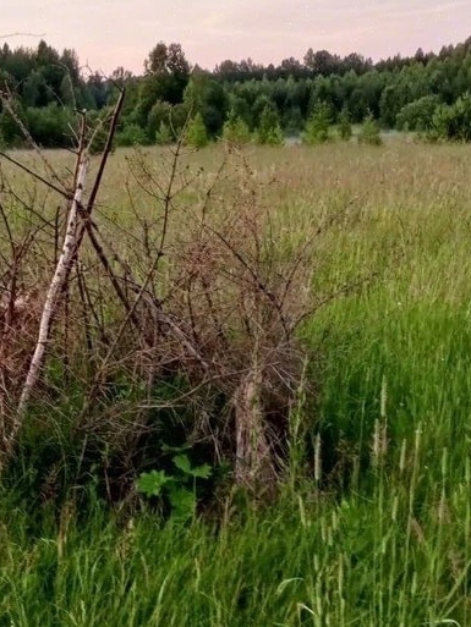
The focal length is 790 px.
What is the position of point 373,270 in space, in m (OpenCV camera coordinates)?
(0.86, -0.27, 5.15)

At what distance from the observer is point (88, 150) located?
101 inches

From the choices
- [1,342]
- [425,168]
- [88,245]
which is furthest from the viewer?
[425,168]

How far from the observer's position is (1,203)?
301cm

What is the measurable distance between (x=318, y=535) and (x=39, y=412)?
988 millimetres

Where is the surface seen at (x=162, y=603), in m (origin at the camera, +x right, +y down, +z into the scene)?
(-0.18, 0.69, 1.87)

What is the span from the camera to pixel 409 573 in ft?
6.94

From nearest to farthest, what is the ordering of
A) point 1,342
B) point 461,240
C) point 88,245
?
1. point 1,342
2. point 88,245
3. point 461,240

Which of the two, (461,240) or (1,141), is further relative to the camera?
(461,240)

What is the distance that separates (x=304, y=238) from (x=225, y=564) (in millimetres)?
3981

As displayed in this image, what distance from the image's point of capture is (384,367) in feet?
11.2

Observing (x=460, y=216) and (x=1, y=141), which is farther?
(x=460, y=216)

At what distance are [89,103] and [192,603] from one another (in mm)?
1605

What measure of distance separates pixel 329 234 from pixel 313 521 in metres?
4.11

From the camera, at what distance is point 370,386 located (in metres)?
3.23

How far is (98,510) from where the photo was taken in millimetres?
2306

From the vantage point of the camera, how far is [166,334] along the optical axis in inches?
110

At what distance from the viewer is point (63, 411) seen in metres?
2.55

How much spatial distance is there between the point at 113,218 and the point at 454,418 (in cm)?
149

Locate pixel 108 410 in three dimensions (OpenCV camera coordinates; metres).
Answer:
(-0.41, 0.31, 2.49)

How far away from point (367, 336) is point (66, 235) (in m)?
1.74

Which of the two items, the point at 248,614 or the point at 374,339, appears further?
the point at 374,339

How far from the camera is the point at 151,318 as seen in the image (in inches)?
110
